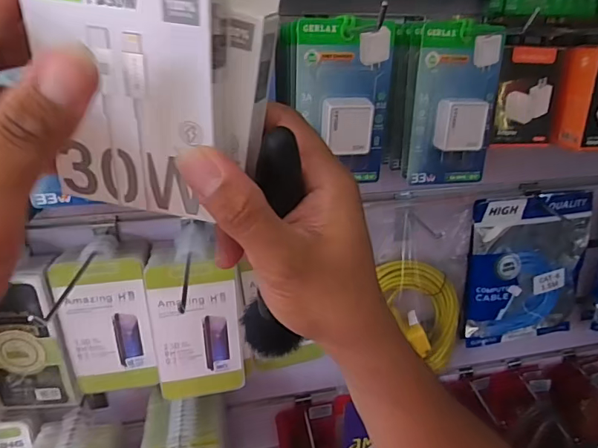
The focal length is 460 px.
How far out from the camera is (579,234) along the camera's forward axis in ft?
1.986

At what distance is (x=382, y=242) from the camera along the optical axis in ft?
1.935

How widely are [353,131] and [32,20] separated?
0.255m

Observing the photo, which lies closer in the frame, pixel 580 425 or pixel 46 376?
pixel 46 376

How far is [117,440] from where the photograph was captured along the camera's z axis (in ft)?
1.803

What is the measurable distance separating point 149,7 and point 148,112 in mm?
42

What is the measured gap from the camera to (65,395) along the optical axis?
53.7cm

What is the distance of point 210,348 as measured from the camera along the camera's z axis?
0.510 m

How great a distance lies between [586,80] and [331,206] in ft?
1.175

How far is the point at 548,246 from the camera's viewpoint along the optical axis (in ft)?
2.019

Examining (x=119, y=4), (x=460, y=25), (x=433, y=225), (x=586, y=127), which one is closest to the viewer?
(x=119, y=4)

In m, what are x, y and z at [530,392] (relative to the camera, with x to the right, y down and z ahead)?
(0.364, 0.264, 0.691)

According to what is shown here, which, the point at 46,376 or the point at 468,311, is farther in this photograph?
the point at 468,311

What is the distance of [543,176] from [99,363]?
0.592m

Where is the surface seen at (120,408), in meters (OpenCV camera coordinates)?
(-0.238, 0.248, 0.635)

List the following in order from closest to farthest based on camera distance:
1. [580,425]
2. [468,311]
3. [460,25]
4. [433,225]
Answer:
[460,25] → [433,225] → [468,311] → [580,425]

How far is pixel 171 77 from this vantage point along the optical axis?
0.631 ft

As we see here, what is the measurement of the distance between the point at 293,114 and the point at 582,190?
52.4cm

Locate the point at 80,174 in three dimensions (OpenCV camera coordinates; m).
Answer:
(-0.104, -0.024, 0.228)

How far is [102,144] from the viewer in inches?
8.49

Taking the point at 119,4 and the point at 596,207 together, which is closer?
the point at 119,4

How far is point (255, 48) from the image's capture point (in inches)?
7.73

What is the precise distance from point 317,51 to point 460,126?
145 mm
